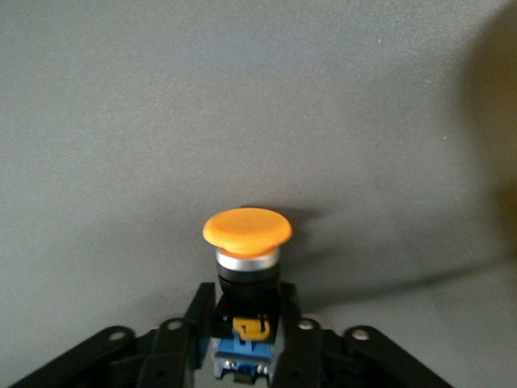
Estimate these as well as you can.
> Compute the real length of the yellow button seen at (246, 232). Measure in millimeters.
39
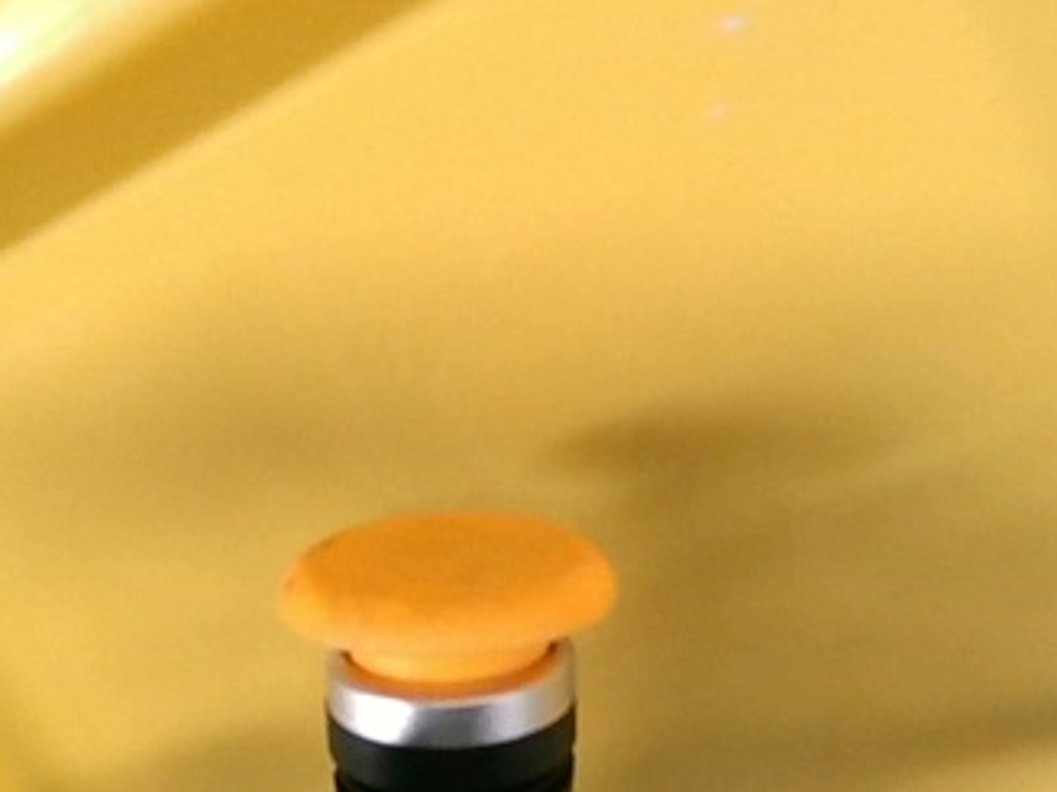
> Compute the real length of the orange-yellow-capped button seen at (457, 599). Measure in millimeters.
36
